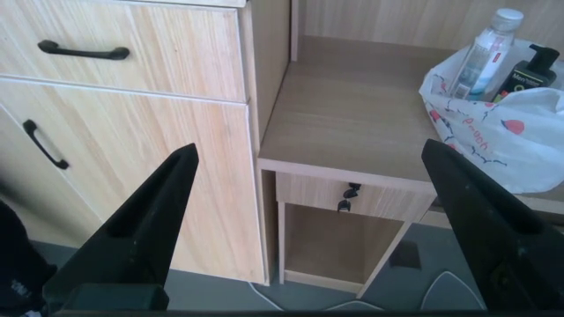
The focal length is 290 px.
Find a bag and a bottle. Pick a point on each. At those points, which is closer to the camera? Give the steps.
Bag: pixel (506, 135), depth ≈ 40.6 cm
Bottle: pixel (492, 44), depth ≈ 44.9 cm
Compare the depths: 40.6 < 44.9
Closer: bag
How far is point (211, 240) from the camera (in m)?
0.755
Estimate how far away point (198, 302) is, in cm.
97.0
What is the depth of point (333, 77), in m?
0.630
